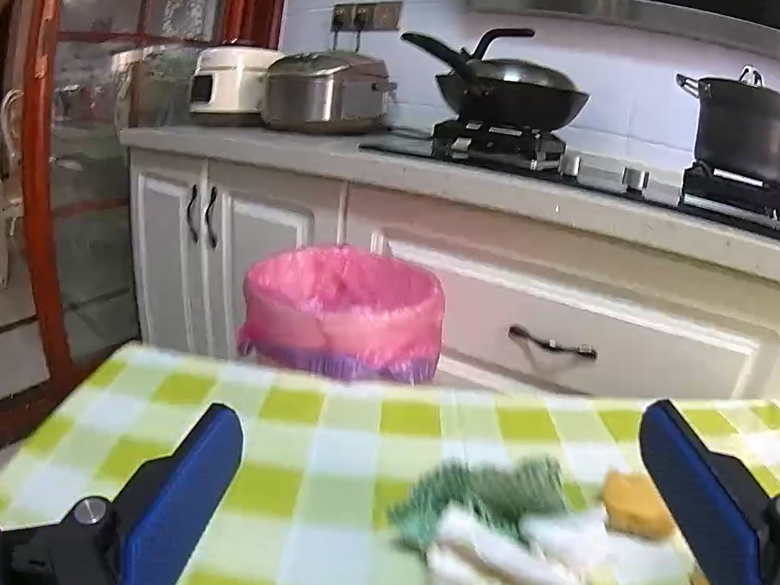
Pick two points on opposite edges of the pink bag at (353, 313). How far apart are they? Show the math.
Actual size ≈ 22.2 cm
Opposite edges: (245, 302), (442, 322)
Size in the image = √((442 − 245)² + (322 − 302)²) = 198 px
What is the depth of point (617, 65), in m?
1.03
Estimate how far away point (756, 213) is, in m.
0.66
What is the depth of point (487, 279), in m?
0.68
